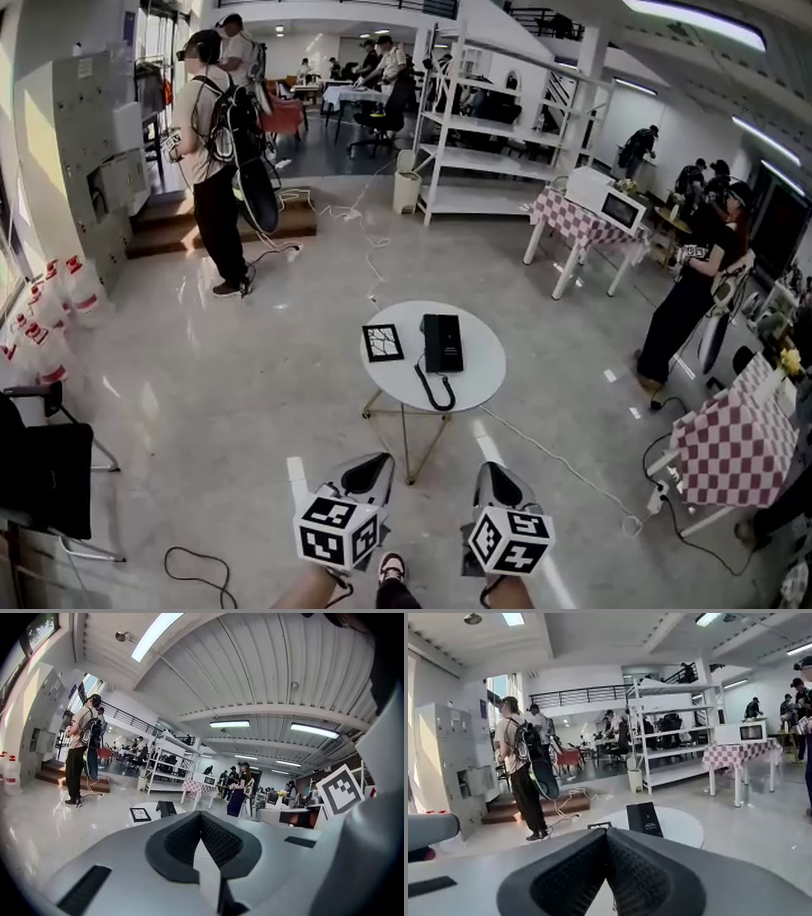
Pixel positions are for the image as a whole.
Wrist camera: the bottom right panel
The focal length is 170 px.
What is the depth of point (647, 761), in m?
2.764
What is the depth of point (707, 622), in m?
1.881
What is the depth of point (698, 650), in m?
3.449
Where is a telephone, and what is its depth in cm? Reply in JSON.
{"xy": [644, 819], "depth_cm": 62.9}
